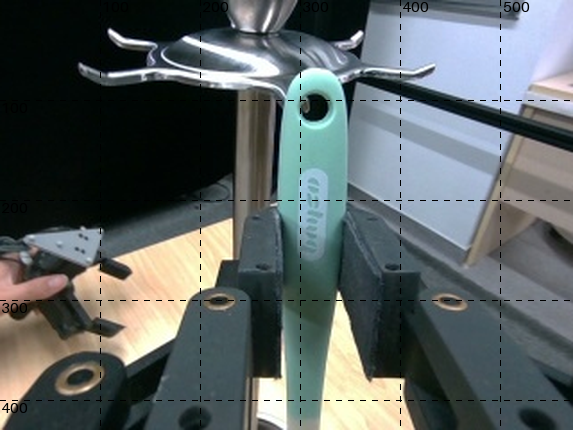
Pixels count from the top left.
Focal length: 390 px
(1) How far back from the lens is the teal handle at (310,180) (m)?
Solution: ~0.09 m
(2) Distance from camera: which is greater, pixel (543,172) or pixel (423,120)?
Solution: pixel (423,120)
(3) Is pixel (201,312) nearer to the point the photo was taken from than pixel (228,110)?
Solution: yes
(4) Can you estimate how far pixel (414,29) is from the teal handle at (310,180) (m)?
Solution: ~1.65 m
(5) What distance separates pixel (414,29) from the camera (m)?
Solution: ~1.50 m
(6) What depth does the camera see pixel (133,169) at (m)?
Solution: ~1.52 m
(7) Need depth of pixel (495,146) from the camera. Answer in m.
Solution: ~1.41 m
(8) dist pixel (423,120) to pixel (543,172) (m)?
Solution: ~0.48 m
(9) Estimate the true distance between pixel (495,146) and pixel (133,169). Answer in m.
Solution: ~1.36 m
